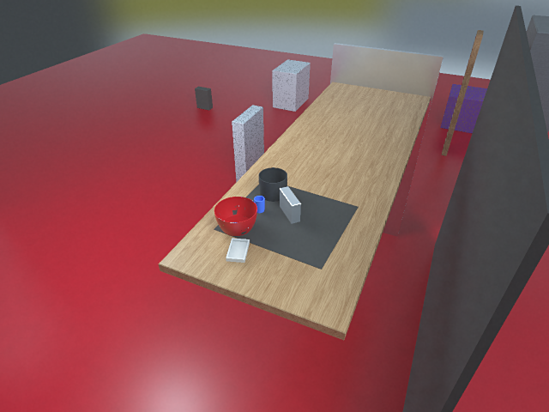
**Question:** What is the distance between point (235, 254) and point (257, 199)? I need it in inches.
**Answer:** 8.6

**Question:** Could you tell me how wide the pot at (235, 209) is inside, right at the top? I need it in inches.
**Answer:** 4.7

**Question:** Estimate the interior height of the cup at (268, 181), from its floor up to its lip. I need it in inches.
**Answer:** 2.7

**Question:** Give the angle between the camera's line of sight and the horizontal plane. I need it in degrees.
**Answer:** 37

